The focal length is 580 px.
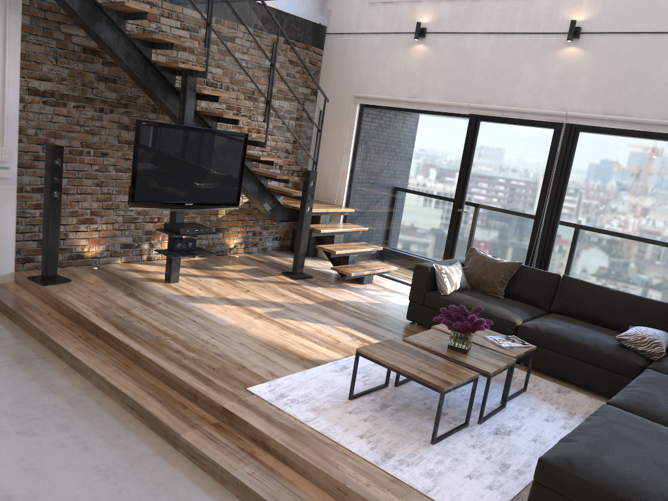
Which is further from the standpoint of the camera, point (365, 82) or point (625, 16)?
point (365, 82)

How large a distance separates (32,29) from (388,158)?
392cm

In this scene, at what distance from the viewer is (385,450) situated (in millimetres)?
3147

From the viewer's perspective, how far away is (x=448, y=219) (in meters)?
6.54

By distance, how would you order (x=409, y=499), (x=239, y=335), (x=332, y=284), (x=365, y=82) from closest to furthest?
1. (x=409, y=499)
2. (x=239, y=335)
3. (x=332, y=284)
4. (x=365, y=82)

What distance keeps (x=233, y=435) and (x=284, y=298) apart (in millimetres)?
2481

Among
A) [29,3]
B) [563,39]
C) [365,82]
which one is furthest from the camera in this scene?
[365,82]

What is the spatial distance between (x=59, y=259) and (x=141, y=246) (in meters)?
0.88

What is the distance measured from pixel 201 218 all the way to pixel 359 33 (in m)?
2.97

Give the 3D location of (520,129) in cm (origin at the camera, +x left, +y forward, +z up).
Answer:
(-192, 594, 133)

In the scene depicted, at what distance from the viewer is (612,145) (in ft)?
17.7

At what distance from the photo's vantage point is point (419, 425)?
3.48 m

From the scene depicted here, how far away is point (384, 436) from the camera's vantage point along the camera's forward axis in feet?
10.8

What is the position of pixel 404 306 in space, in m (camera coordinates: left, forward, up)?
(-0.74, 6.02, -0.49)

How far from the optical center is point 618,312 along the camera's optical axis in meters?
4.86

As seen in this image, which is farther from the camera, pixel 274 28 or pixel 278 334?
pixel 274 28

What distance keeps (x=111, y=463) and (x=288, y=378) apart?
1.24 metres

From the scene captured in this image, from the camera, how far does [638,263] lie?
5306 millimetres

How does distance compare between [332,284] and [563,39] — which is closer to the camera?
[563,39]

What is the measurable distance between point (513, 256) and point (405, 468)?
3.62 metres

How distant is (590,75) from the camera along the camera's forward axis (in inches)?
212

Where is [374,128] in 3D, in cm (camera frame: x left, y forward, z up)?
(-49, 713, 162)

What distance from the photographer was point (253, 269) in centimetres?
663
